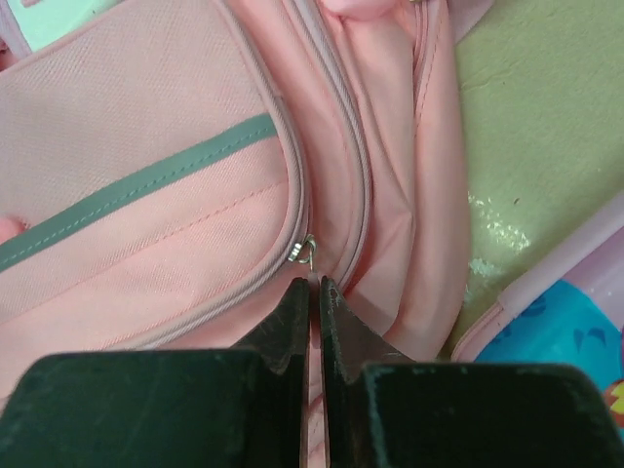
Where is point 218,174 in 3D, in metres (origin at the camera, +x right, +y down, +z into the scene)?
(-0.037, -0.024, 0.142)

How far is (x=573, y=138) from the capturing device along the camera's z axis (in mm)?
173

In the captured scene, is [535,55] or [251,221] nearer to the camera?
[251,221]

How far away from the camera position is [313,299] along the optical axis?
5.40 inches

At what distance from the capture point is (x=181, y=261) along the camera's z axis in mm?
143

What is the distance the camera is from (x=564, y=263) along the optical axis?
0.482 feet

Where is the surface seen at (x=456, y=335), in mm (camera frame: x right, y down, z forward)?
(68, 48, 191)

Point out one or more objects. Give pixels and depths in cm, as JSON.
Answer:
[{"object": "silver zip slider", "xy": [303, 250], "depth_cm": 14.7}]

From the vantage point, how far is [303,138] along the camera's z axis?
0.153 meters

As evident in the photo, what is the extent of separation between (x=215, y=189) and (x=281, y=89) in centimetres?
5.0

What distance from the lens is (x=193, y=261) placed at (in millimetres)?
143

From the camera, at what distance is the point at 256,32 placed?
15.6cm

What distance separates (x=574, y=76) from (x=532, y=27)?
30 mm

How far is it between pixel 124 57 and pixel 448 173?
13.9cm

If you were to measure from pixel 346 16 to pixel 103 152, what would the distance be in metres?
0.111

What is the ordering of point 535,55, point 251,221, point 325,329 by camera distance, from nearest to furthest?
point 325,329 → point 251,221 → point 535,55

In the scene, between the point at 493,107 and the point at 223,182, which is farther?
the point at 493,107

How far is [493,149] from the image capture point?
0.184 m
